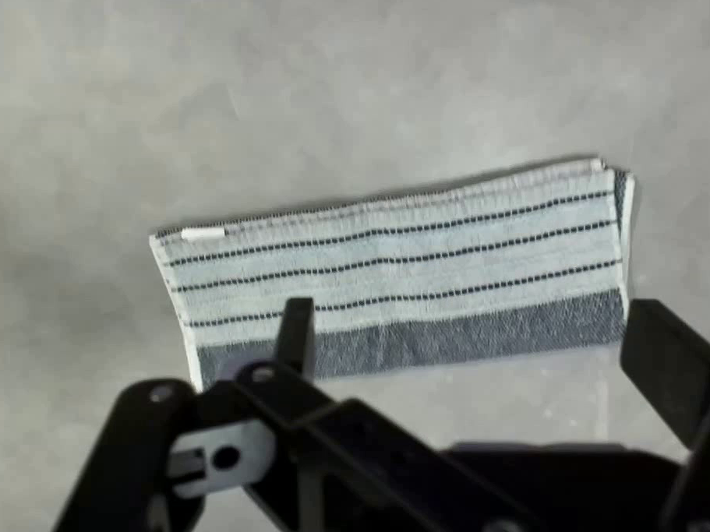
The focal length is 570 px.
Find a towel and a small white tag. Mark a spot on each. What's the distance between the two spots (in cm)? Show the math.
Towel: pixel (464, 273), depth ≈ 51.3 cm
Small white tag: pixel (207, 233), depth ≈ 52.0 cm
Difference across the image ≈ 23.5 cm
Depth difference = 52.0 - 51.3 = 0.7 cm
Straight-line distance = √(difference across the image² + depth difference²) = √(23.5² + 0.7²) = 23.5 cm
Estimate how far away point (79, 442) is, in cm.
64.1
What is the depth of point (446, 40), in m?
0.453
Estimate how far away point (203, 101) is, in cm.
48.2
